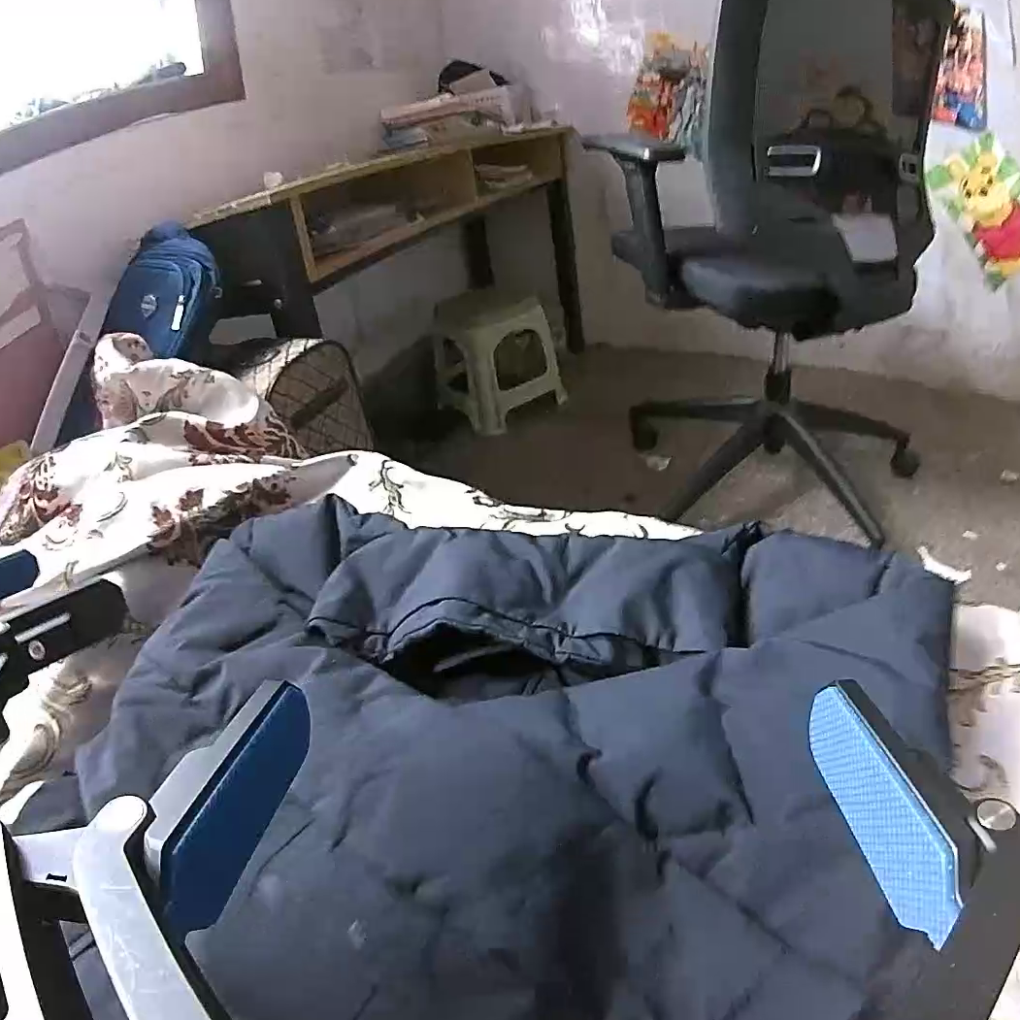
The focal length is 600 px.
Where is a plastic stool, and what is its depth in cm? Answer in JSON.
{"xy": [477, 318], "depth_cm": 136.2}
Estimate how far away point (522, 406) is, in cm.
151.1
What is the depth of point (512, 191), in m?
1.218
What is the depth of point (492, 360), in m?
1.369
